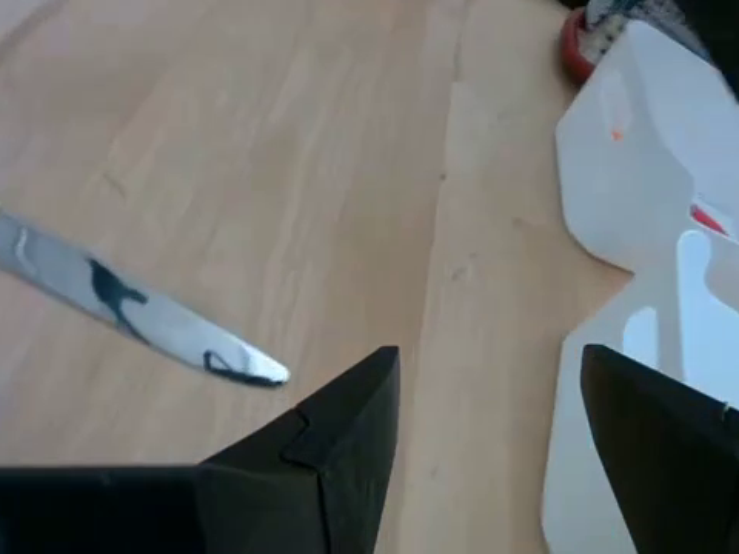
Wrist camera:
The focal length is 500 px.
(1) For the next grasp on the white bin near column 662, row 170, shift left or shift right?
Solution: From what I can see, right.
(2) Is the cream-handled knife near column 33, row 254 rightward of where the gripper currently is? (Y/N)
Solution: N
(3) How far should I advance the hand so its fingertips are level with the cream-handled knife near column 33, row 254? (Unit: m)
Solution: About 0.061 meters.
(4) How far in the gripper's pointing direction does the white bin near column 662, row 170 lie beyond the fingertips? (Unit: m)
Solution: Estimated 0.153 meters.
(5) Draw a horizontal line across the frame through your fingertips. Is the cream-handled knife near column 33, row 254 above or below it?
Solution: The cream-handled knife near column 33, row 254 appears above the fingertips in the frame.
